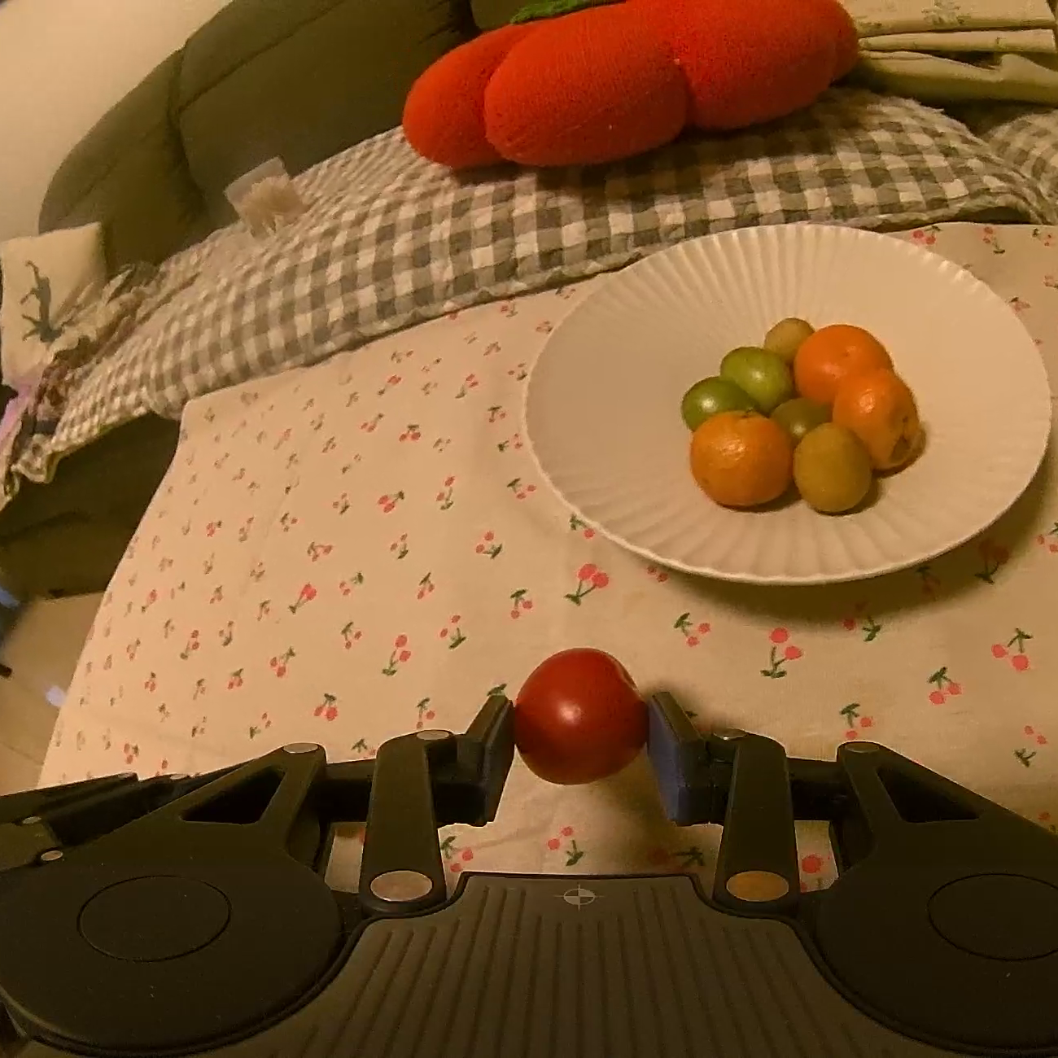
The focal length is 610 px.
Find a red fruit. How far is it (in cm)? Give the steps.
Position in the image: (582, 714)
Endpoints: (547, 658), (606, 776)
Apparent size = sqrt((606 - 547)^2 + (776 - 658)^2) = 132 px
Real size: about 3.1 cm
Depth = focal length * real size / apparent size = 610 * 3.1 / 132 = 14.3 cm
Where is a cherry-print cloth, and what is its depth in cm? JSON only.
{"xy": [351, 556], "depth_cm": 28.7}
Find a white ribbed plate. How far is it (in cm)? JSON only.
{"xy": [605, 431], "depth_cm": 24.0}
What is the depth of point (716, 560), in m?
0.176
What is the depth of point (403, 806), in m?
0.074
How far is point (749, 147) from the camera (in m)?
0.319
